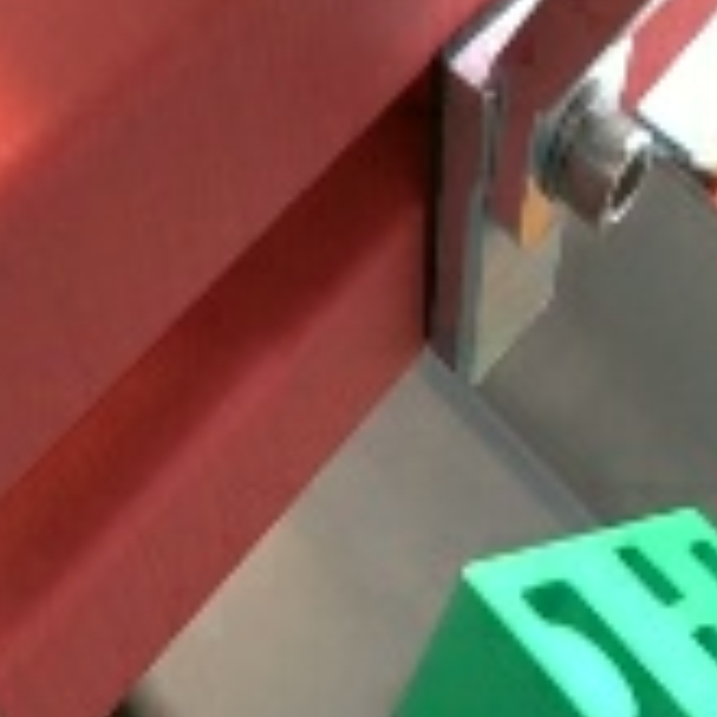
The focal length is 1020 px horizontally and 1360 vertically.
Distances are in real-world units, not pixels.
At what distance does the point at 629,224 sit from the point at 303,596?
316 mm

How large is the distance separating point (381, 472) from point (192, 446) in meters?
0.364

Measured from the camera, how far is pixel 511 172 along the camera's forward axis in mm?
122

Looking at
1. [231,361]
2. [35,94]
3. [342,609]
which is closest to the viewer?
[35,94]

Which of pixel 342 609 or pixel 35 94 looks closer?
pixel 35 94

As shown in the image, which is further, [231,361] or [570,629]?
[570,629]

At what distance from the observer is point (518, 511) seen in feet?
1.739

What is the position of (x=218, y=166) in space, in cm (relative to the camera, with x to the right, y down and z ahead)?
(-1.4, -1.4, 10.0)

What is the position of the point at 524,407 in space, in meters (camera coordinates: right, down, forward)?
(0.099, 0.022, 0.607)

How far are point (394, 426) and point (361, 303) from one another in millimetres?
396

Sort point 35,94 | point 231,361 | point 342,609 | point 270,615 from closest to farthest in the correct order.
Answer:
1. point 35,94
2. point 231,361
3. point 270,615
4. point 342,609

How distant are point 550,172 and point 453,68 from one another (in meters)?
0.015

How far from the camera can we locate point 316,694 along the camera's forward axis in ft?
1.084

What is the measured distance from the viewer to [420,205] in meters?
0.130

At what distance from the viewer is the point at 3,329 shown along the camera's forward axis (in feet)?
0.288

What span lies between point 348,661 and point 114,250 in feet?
0.898

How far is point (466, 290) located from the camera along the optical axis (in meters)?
0.132

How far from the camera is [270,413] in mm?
122

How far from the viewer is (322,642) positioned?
0.354 m

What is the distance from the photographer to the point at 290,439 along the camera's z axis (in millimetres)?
126

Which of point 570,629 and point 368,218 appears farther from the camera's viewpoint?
point 570,629

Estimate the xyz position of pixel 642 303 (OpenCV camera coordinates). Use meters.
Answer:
(0.163, -0.024, 0.586)

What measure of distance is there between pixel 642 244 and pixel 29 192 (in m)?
0.543
